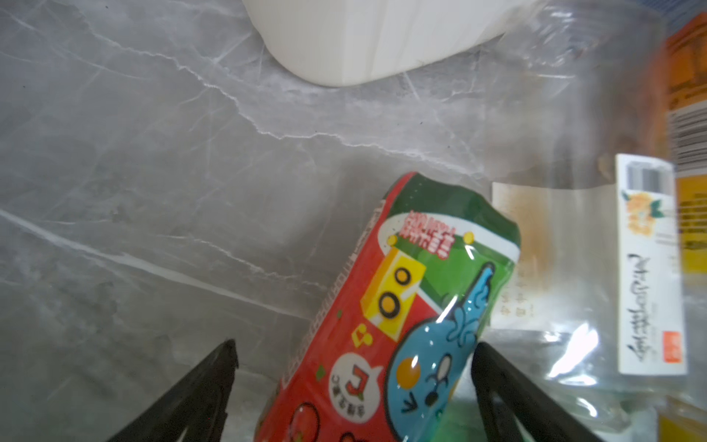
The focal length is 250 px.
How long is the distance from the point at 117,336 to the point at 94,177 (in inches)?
3.26

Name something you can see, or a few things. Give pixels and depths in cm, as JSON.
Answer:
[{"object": "bin", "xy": [363, 38], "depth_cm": 11.0}, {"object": "red-labelled bottle", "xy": [401, 306], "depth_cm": 8.2}, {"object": "desk", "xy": [153, 192], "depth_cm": 14.0}]

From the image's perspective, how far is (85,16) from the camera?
0.149 meters

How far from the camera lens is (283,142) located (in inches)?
5.83

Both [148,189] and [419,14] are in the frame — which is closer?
[419,14]

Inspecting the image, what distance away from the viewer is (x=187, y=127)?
0.478ft

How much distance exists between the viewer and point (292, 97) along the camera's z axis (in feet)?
0.498

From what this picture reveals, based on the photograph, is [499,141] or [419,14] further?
[499,141]

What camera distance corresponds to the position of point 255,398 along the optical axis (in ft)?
0.430

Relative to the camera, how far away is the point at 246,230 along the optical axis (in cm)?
14.1

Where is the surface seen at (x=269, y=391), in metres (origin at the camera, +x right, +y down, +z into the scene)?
(-0.044, 0.087, 0.132)

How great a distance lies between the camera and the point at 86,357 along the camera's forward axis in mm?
129

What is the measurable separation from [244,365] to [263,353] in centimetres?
1.1

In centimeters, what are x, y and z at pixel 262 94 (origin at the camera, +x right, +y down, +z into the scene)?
(-5.5, -7.1, 15.1)

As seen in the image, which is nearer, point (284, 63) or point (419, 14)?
point (419, 14)

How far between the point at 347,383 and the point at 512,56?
20.3 centimetres

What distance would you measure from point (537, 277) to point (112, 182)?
0.251 meters

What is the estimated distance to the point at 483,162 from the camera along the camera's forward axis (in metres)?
0.154
